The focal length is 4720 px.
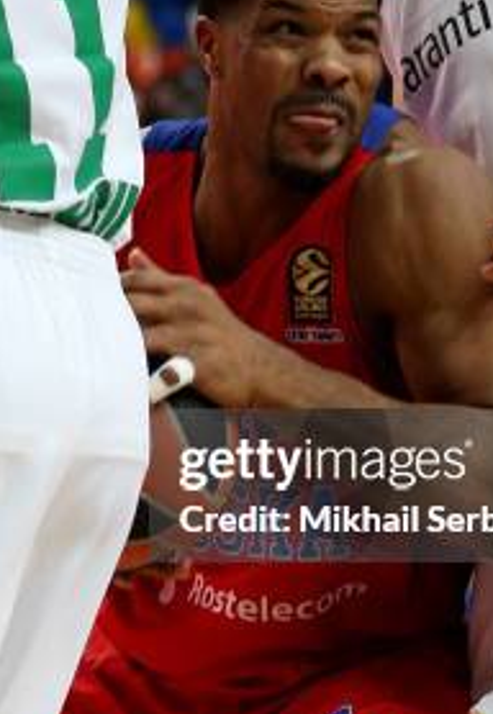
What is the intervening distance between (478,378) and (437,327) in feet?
0.45

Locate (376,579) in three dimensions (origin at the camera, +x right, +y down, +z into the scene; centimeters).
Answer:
(19, 33, 709)

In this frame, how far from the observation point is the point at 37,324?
5.69m

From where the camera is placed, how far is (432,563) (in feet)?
23.2

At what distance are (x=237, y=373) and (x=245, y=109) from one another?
79 centimetres

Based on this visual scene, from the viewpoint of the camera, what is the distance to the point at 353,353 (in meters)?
7.01

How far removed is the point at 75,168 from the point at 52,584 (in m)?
0.54

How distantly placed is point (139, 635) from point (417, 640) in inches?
17.7

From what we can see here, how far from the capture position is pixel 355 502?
6.87 meters

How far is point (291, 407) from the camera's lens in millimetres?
6551

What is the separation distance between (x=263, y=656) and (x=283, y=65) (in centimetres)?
92

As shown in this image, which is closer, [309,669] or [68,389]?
[68,389]

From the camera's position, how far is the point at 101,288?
19.5 ft

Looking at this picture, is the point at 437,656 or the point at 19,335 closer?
the point at 19,335

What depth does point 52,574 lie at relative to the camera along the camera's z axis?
5807 mm

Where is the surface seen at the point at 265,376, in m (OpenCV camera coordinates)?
(0.03, 0.03, 6.51)

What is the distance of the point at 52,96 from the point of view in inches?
232

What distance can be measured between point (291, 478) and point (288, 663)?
2.11ft

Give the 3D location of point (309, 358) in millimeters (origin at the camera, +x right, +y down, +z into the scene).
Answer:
(93, 2, 6995)

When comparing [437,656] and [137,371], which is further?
[437,656]

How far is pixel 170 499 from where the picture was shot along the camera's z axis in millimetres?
6575
